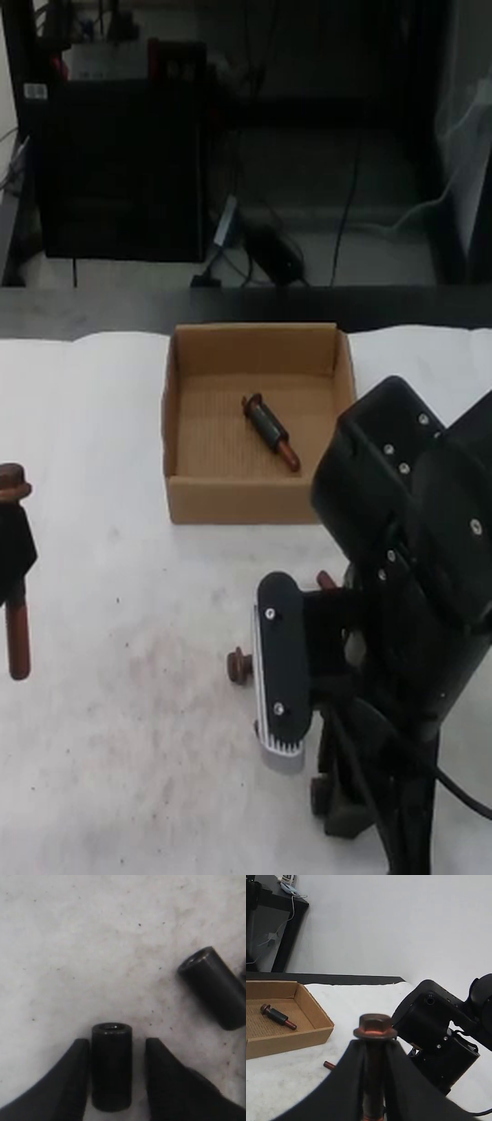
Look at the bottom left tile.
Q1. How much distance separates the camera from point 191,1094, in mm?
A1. roughly 75 millimeters

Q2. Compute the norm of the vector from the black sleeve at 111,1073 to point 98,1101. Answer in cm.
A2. roughly 1.4 centimeters

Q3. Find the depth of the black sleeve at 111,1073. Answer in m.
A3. roughly 0.105 meters

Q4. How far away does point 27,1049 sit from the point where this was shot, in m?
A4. roughly 0.122 meters

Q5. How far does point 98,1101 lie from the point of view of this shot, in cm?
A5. roughly 10.9 centimeters

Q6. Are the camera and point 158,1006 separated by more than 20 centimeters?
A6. no

